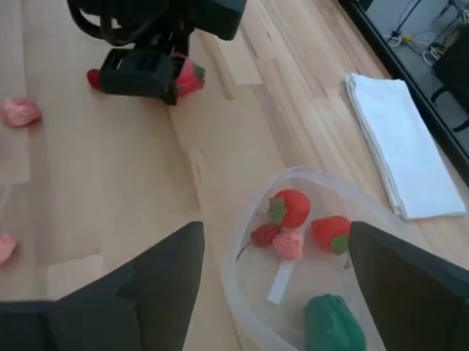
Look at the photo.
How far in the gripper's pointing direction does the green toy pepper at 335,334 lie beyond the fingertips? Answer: 8.7 centimeters
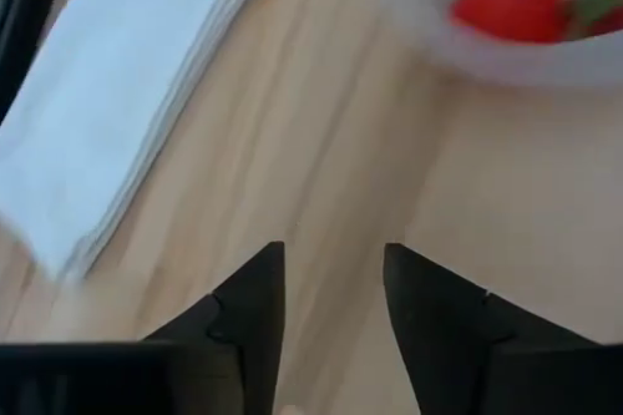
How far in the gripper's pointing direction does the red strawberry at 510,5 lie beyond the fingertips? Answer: 6.9 centimeters
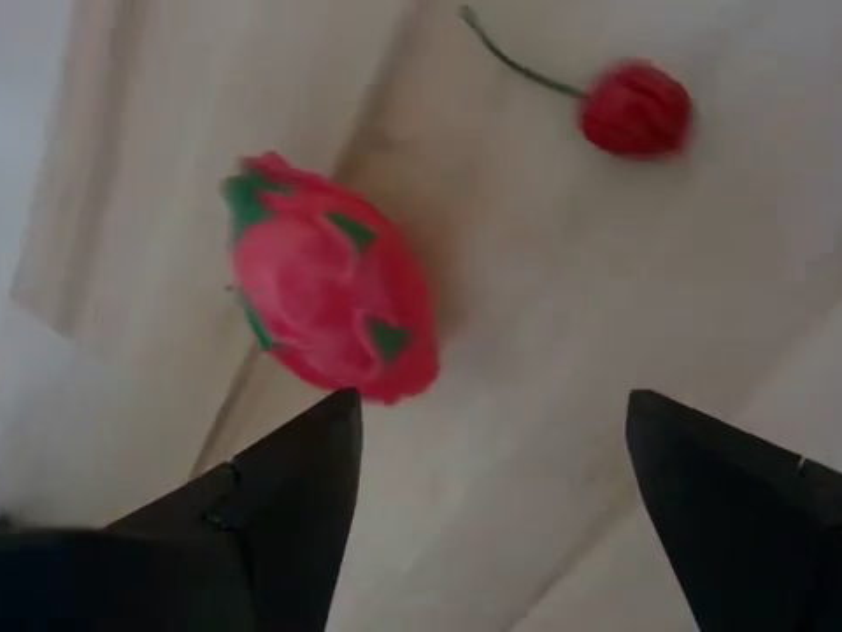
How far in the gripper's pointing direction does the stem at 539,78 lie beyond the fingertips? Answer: 6.3 centimeters
